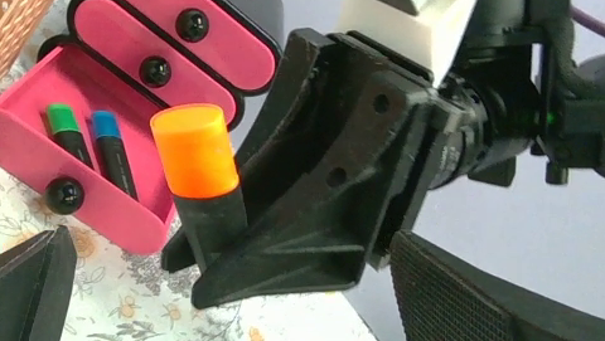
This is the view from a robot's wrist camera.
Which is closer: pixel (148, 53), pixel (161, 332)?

pixel (161, 332)

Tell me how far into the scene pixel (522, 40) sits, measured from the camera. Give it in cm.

27.6

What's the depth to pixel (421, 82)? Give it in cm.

21.2

